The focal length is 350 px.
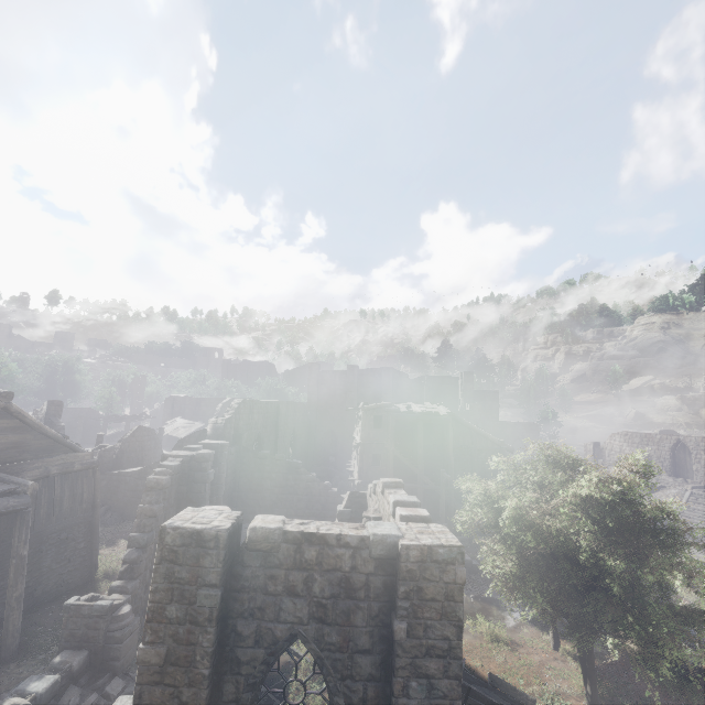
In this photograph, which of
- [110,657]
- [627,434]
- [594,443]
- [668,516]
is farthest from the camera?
[594,443]

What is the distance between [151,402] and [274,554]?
278 ft

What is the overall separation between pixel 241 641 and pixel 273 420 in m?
26.5

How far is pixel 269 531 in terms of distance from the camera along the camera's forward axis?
23.4ft

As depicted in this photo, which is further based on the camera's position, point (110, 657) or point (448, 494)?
point (448, 494)

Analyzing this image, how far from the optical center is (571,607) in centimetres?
1091

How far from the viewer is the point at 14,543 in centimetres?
1201

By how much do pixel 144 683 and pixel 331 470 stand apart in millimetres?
34236

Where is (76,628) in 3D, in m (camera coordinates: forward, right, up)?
(10.84, -8.48, -8.48)

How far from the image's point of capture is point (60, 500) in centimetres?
1558

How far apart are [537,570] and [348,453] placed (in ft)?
103

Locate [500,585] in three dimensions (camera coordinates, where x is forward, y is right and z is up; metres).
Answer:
(11.50, 4.83, -7.60)

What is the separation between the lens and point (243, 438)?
85.6ft

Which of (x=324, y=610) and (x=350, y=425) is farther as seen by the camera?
(x=350, y=425)

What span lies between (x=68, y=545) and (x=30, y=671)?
5.58 meters

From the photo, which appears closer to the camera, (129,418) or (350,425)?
(350,425)

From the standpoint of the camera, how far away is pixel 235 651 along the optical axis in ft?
22.2

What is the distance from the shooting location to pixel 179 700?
632 centimetres

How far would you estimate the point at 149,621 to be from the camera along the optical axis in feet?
21.4

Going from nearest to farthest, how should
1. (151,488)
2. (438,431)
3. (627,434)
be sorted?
1. (151,488)
2. (438,431)
3. (627,434)

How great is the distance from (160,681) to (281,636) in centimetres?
219

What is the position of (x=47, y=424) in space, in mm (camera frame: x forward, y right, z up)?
(27281, -23573, -5584)

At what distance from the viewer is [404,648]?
666 centimetres
